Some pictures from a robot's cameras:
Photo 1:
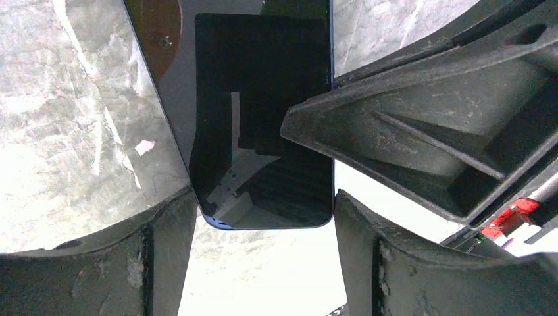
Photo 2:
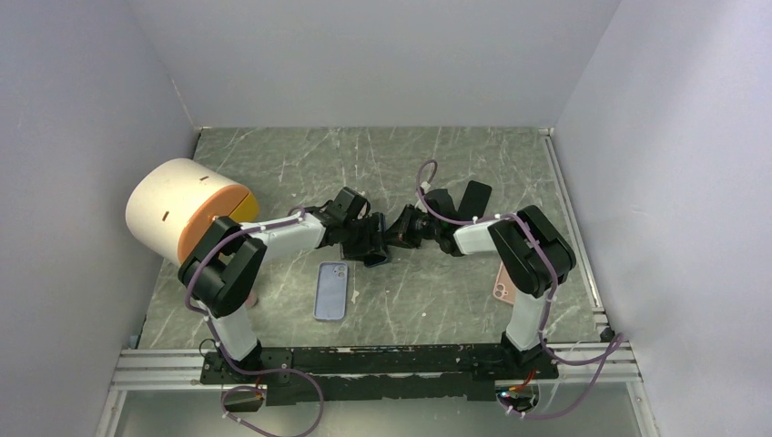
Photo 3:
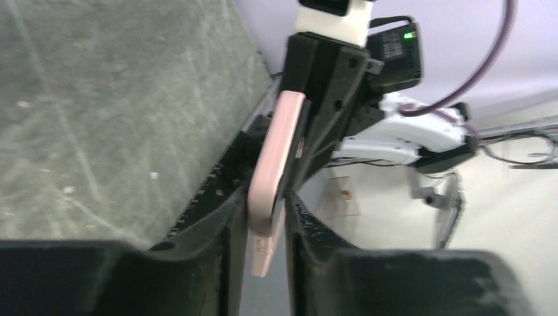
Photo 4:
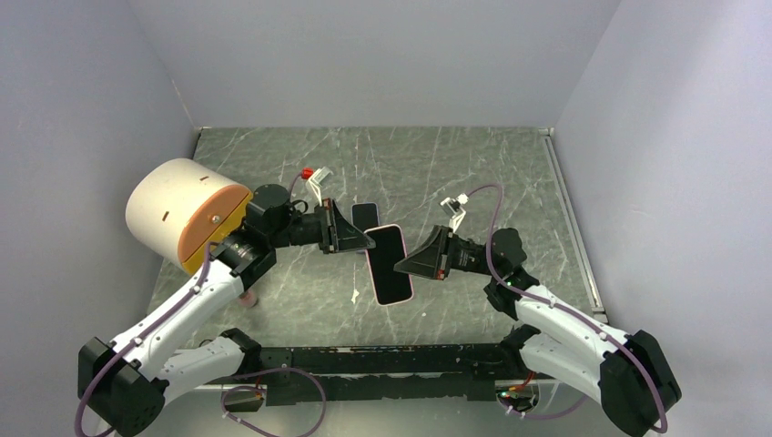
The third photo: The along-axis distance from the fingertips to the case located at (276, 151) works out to 7 mm.
